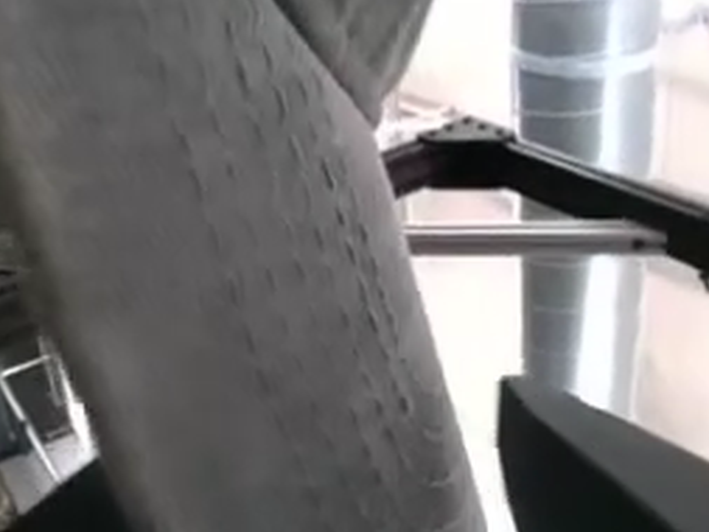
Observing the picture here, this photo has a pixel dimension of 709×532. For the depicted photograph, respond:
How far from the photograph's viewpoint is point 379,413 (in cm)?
9.7

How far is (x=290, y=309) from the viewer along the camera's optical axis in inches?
3.50

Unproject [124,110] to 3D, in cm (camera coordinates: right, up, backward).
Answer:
(-2.0, 1.3, -7.7)

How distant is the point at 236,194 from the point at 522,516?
0.151ft

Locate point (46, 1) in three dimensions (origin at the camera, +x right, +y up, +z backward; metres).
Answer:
(-0.025, 0.022, -0.071)

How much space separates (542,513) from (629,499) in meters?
0.019

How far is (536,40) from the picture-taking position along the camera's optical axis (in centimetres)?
185.8

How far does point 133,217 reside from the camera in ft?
0.250

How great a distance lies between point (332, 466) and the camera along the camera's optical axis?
0.090 metres

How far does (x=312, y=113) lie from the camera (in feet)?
0.304

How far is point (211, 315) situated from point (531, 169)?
0.695 m

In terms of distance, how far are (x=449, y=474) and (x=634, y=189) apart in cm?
62.7

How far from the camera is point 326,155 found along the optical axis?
0.094 meters

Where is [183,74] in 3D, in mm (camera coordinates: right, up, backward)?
(-16, 17, -81)

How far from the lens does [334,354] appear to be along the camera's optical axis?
0.093 m

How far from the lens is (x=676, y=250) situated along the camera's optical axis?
651mm

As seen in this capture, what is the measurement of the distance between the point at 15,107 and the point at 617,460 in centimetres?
5.9

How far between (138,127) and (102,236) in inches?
0.41
